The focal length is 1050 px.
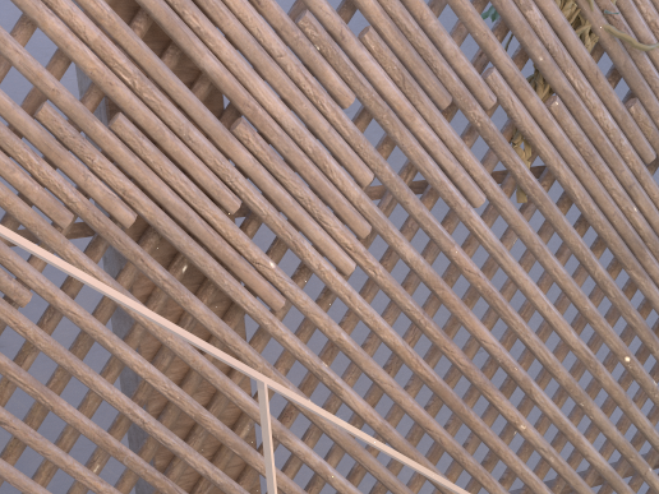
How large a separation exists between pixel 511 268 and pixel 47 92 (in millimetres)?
1114

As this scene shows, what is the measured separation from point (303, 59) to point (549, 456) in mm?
1099

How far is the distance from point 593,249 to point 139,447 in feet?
4.14

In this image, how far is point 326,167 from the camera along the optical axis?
7.48 ft

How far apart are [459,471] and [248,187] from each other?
2.87ft

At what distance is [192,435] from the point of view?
2.18 meters

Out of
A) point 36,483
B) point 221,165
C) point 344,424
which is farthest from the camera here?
point 221,165

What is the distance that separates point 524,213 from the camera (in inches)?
104

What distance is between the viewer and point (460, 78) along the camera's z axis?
2.48 metres

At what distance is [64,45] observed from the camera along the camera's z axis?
1987 millimetres

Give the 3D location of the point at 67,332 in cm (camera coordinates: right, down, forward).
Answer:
(-86, 26, 353)

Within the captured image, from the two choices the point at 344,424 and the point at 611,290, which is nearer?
the point at 344,424

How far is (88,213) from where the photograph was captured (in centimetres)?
200

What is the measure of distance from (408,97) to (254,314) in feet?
1.81

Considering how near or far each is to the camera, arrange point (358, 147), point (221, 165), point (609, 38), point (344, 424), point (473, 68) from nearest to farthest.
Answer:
1. point (344, 424)
2. point (221, 165)
3. point (358, 147)
4. point (473, 68)
5. point (609, 38)

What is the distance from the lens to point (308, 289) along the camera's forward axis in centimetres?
393

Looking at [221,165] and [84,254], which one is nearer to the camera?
[84,254]

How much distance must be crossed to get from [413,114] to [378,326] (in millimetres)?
419

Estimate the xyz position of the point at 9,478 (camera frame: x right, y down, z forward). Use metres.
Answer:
(-0.59, 0.40, 1.89)

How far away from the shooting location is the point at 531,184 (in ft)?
8.44

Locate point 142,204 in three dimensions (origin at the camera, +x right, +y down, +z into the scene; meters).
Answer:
(-0.35, -0.07, 2.06)

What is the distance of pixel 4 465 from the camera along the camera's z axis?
6.20ft

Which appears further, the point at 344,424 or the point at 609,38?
the point at 609,38
